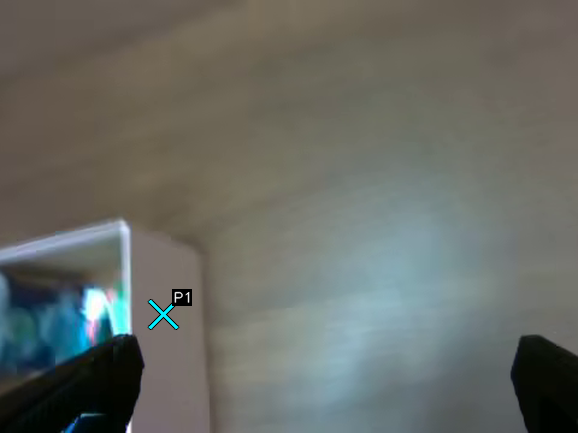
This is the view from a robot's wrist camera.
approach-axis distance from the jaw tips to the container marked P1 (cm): 16.4
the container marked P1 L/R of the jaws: left
